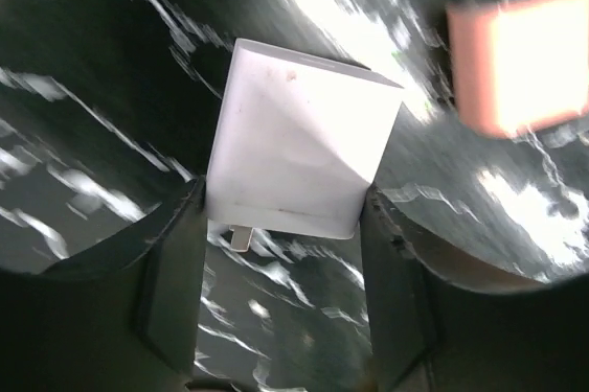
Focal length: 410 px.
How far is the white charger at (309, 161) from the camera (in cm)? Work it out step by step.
Real size ≈ 5.2 cm
Edge pixels: (215, 138), (373, 177)
Size in the image = √((373 - 215)² + (177 - 138)²) = 163 px
Distance = focal length · real size / size in the image = 410 · 5.2 / 163 = 13.1 cm
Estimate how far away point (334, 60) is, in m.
0.149
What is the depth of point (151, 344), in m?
0.079
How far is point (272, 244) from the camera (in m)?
0.174
